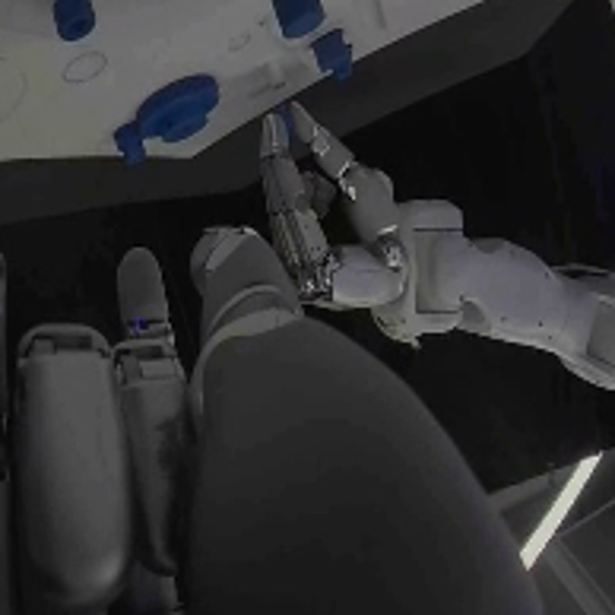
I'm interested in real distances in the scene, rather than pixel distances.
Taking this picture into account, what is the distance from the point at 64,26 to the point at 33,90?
8.7 centimetres

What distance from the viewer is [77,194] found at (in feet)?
1.178

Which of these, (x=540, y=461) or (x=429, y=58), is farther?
(x=540, y=461)

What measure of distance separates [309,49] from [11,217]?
269 millimetres

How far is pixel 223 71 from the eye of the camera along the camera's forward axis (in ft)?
0.893

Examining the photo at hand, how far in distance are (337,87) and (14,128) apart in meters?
0.326

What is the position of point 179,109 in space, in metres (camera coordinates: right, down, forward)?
(-0.080, -0.105, 0.259)

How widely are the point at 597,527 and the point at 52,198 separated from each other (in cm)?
306.0

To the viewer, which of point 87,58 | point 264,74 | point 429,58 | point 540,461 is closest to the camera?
point 87,58

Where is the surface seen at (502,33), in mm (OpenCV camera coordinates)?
(249, -274, 474)

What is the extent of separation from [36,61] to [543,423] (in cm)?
149.7

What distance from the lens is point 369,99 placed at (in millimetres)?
558

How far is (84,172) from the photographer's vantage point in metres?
0.316

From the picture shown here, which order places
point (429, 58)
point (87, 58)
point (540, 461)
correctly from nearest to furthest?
point (87, 58)
point (429, 58)
point (540, 461)

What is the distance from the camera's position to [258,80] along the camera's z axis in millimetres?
320

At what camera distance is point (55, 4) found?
10.7 cm

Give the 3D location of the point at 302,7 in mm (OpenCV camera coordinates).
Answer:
(1, -80, 131)

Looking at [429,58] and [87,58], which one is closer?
[87,58]

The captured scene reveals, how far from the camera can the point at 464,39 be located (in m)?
0.442

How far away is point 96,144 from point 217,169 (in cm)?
30.2

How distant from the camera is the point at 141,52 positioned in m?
0.196

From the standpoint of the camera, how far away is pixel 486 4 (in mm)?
352

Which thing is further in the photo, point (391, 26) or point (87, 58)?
point (391, 26)
